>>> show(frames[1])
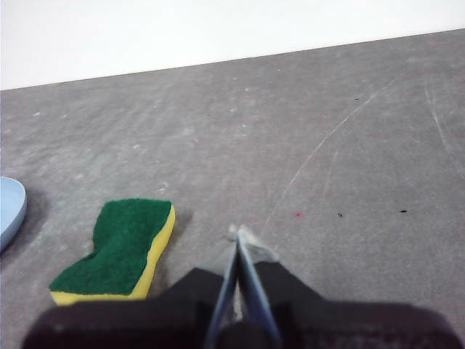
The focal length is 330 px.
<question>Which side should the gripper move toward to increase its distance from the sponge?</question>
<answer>right</answer>
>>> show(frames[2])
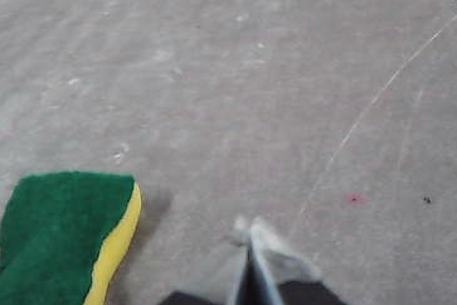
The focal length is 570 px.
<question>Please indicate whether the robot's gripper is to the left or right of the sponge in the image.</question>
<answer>right</answer>
